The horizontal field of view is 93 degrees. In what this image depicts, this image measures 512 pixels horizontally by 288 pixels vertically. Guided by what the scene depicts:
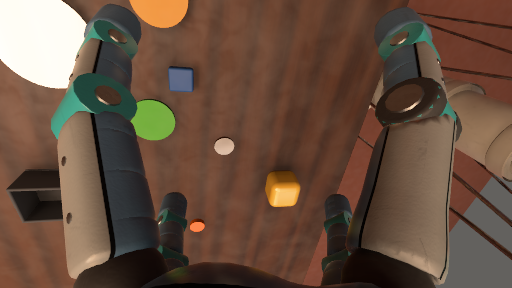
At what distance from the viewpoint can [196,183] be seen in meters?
0.40

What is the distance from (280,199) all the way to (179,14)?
11.40 inches

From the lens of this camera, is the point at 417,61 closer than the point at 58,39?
Yes

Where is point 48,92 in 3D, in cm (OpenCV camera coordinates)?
(-24.9, -6.2, 29.2)

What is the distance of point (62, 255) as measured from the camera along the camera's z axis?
0.43 metres

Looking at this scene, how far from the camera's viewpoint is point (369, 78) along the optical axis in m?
0.37

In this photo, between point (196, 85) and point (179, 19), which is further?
point (196, 85)

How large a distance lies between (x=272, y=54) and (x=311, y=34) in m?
0.06

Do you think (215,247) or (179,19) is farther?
(215,247)

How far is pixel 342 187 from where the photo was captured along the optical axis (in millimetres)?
1627

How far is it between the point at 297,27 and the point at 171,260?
29.7cm

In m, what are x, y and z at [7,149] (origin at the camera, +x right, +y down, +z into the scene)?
(-0.324, 0.007, 0.317)

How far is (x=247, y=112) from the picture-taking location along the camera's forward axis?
1.168 feet

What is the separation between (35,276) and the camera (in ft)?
1.45

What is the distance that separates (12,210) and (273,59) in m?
0.44

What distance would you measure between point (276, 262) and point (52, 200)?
0.45m

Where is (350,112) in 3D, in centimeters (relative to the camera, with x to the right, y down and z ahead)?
(15.2, -5.1, 39.1)

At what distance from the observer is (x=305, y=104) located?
368 millimetres

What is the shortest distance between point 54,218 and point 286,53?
39.0 centimetres

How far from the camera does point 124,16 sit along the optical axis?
0.276 ft

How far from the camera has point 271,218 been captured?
0.48 m

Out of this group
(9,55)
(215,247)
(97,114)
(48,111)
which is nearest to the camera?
(97,114)

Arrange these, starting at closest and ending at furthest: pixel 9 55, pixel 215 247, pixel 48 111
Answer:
pixel 9 55
pixel 48 111
pixel 215 247
